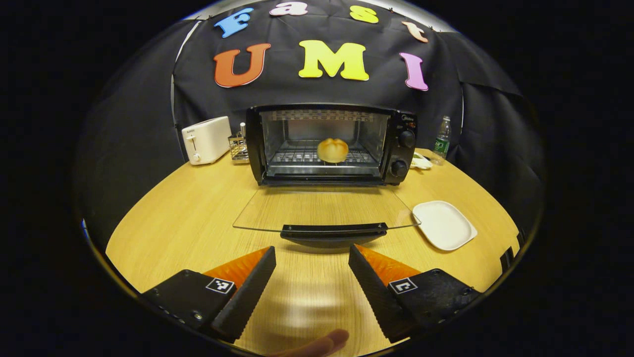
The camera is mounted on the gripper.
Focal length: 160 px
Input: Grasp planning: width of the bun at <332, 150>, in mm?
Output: 66
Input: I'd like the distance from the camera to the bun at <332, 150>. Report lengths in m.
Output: 0.320
